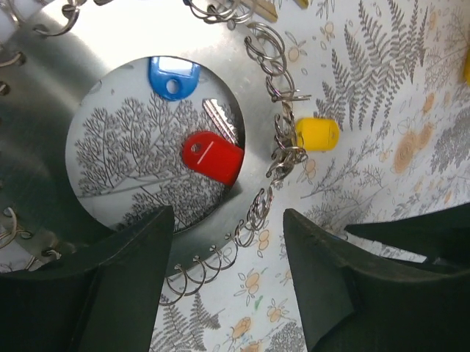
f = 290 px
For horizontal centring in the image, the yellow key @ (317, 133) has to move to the left.
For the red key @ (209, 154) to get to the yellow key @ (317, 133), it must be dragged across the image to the right.
